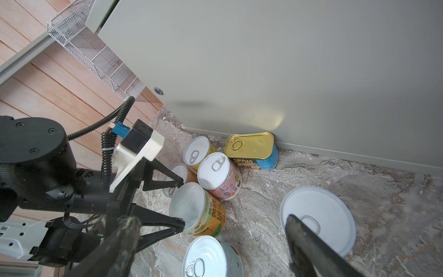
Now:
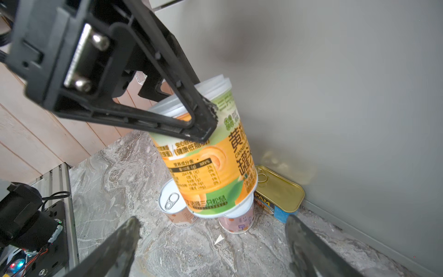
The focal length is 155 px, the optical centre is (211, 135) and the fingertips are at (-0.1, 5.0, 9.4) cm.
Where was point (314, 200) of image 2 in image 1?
[289, 140]
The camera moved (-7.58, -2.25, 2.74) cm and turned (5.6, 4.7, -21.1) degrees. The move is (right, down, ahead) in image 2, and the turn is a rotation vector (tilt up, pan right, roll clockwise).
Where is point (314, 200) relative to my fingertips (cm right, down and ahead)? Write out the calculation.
Match in image 1: (289, 140)
Lens distortion: small
Without the rotation = (289, 140) rotated by (-5.6, -4.7, 21.1) degrees = (266, 180)
Shift in x = 266 - 314 = -48 px
Pixels from centre = 266 - 211 = 55 px
Depth = (focal length × move right - pixels from centre × move ahead) / shift = (155 × (-7.58) - 55 × 2.74) / (-48) = (-1174.9 - 150.7) / (-48) = -1325.6 / (-48) = 27.6 cm
Right of the camera ≈ 18.5 cm
Down from the camera ≈ 10.9 cm
Offset = (right, down, depth) - fingertips = (18.5, 10.9, 27.6) - (-0.1, 5.0, 9.4) = (18.6, 5.9, 18.2) cm
Between the fingers? no
